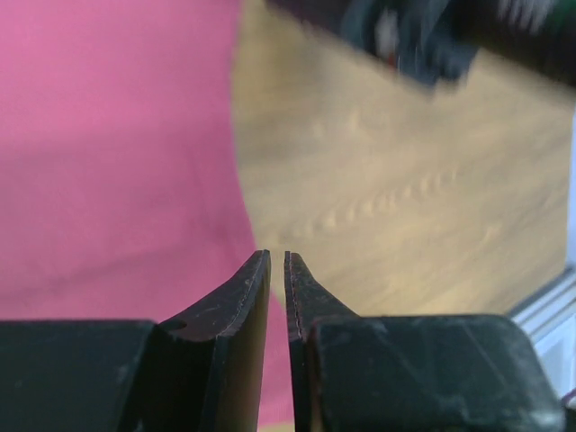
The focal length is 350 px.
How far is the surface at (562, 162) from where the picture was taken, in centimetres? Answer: 45.5cm, roughly.
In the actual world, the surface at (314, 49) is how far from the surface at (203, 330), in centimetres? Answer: That's roughly 22.7cm.
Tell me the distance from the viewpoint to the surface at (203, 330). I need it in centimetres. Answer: About 6.9cm from the camera.
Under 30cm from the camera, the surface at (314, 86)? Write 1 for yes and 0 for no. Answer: 1
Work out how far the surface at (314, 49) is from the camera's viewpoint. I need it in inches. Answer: The surface at (314, 49) sits about 9.6in away.
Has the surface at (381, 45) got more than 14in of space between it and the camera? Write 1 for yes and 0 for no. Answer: 0
